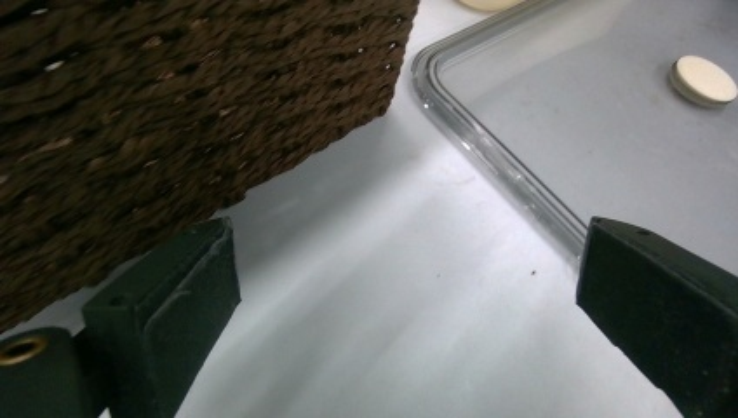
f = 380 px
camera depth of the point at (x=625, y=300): 8 cm
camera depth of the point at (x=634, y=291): 7 cm
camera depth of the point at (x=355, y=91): 15 cm
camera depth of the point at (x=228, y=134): 12 cm
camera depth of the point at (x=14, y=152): 8 cm
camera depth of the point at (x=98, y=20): 7 cm
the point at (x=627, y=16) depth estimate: 24 cm
